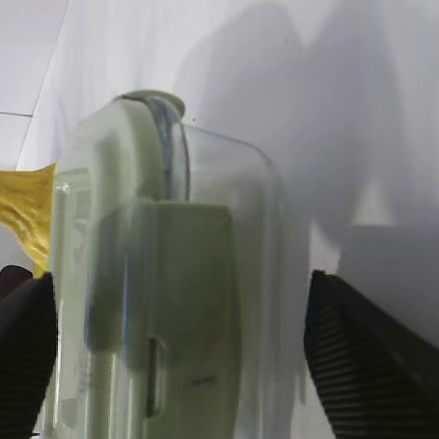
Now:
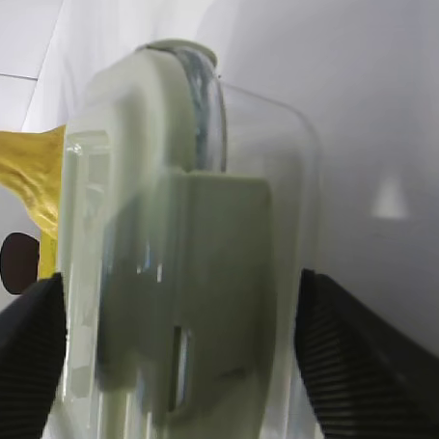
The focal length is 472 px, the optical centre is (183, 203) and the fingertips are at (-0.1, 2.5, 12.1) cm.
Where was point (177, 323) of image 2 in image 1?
[152, 335]
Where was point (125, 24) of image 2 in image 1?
[113, 70]
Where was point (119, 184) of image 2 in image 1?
[99, 215]
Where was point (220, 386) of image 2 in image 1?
[192, 393]
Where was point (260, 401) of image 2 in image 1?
[230, 407]
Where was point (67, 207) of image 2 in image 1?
[57, 241]
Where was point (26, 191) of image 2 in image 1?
[19, 226]
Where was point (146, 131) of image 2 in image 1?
[121, 169]
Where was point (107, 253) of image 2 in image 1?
[91, 278]
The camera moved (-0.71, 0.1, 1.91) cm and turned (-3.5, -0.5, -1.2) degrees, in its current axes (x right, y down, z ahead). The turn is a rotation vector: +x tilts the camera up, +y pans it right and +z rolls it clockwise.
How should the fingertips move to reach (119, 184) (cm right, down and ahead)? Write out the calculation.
Match in image 1: (99, 215)
Lens distortion: small
Corrected for the turn = (99, 215) rotated by (3.5, 0.5, 1.2) degrees = (103, 184)
Shift in x = 103 - 119 = -16 px
Pixels from centre = 103 - 183 = -80 px
Depth = (focal length * move right - pixels from centre * move ahead) / shift = (472 * (-0.71) - (-80) * 1.91) / (-16) = (-335.12 - (-152.8)) / (-16) = -182.32 / (-16) = 11.4 cm
Right of the camera = (x - centre x) * depth / focal length = (119 - 183) * 11.4 / 472 = -1.5 cm
Down from the camera = (y - centre y) * depth / focal length = (184 - 203) * 11.4 / 472 = -0.5 cm
Offset = (right, down, depth) - fingertips = (-1.5, -0.5, 11.4) - (-0.1, 2.5, 12.1) = (-1.4, -3.0, -0.7) cm
Would closing now pinch that exact spot? no
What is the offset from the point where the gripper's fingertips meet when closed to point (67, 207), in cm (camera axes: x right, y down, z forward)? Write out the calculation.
Match in image 1: (57, 241)
Lens distortion: small
Corrected for the turn = (57, 241) rotated by (3.5, 0.5, 1.2) degrees = (61, 209)
Shift in x = 61 - 67 = -6 px, too small to triangulate
Estimated depth: about 16.1 cm
Right of the camera = (x - centre x) * depth / focal length = (67 - 183) * 16.1 / 472 = -4.0 cm
Down from the camera = (y - centre y) * depth / focal length = (207 - 203) * 16.1 / 472 = 0.1 cm
Offset = (right, down, depth) - fingertips = (-4.0, 0.1, 16.1) - (-0.1, 2.5, 12.1) = (-3.9, -2.4, 4.0) cm
Would closing now pinch that exact spot? no
